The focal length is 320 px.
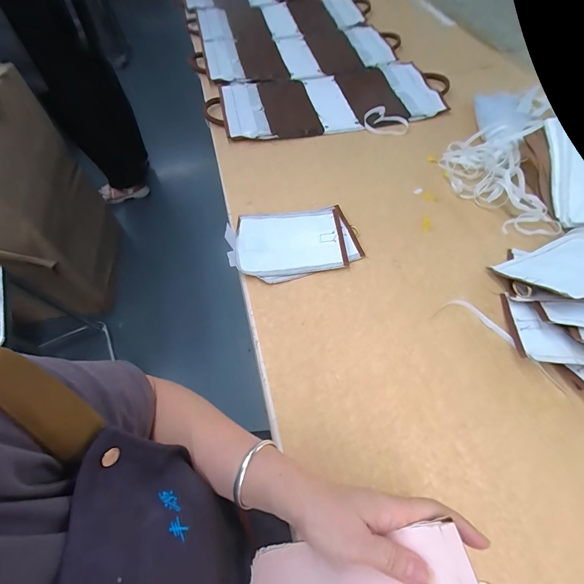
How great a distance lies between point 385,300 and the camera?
19.60 inches

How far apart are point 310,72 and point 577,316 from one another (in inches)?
31.50

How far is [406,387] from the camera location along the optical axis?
0.43 metres

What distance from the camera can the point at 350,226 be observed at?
57.1 cm

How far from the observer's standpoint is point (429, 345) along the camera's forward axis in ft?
1.50

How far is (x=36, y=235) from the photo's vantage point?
3.169 ft

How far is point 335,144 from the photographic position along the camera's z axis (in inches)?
27.22

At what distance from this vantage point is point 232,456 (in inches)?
11.89

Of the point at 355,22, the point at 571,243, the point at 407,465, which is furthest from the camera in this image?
the point at 355,22

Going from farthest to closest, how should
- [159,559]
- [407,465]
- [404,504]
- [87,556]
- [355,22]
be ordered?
1. [355,22]
2. [407,465]
3. [404,504]
4. [159,559]
5. [87,556]

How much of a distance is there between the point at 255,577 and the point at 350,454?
154mm

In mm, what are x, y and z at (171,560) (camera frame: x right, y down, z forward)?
(-80, 178, 214)

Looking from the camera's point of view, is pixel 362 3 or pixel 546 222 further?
pixel 362 3

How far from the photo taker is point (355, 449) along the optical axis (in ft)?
1.27

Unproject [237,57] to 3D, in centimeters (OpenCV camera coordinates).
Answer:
(-14.6, -63.2, 86.8)

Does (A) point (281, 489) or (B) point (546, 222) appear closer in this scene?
(A) point (281, 489)

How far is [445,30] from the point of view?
872 millimetres

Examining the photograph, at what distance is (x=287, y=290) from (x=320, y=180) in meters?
0.26

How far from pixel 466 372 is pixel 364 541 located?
0.920ft

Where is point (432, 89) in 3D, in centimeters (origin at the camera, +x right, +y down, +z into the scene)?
(33.5, -48.4, 77.0)

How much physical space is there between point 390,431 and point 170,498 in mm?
264

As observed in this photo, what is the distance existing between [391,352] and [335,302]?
0.362 feet

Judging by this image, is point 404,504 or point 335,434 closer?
point 404,504
